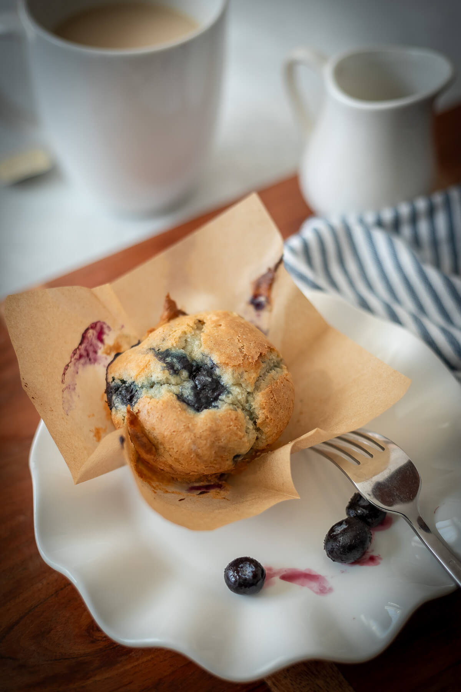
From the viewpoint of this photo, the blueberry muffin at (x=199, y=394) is 283 millimetres away.
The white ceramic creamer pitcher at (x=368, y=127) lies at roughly 367 millimetres from the camera.
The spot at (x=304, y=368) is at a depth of 318 millimetres.
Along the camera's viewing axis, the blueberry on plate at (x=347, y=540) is 265 millimetres out.
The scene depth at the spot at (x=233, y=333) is 293 millimetres.
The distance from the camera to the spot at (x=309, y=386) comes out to 313 millimetres.
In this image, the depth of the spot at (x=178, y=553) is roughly 277 millimetres.
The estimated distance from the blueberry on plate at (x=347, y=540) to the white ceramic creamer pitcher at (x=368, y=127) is 198 millimetres.
